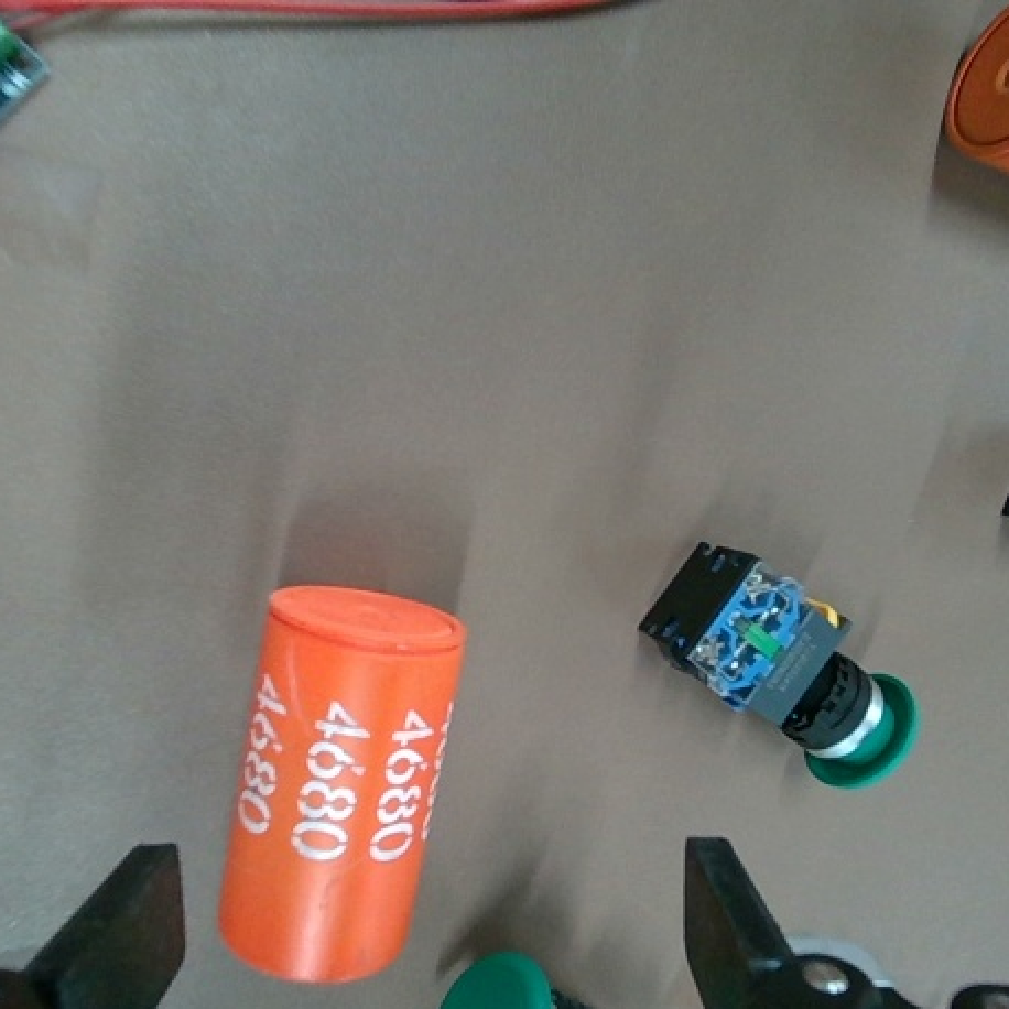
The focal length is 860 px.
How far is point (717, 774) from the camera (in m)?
0.266
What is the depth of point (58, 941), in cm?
11.7
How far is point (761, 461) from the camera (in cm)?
25.1
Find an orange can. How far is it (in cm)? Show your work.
Pixel: (360, 666)
Endpoints: (302, 981), (373, 593)
Size in the image = √((373 - 302)² + (981 - 593)²) = 394 px
Real size ≈ 8.9 cm
Depth = focal length · real size / size in the image = 860 · 8.9 / 394 = 19.4 cm
